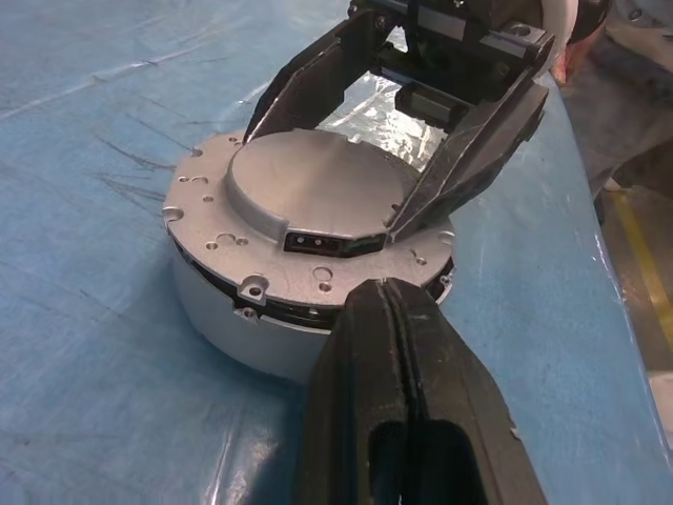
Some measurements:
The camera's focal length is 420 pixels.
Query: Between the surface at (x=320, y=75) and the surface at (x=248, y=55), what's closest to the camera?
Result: surface at (x=320, y=75)
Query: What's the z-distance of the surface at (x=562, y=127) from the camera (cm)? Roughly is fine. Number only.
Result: 37
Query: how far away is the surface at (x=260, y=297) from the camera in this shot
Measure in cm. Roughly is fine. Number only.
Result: 10
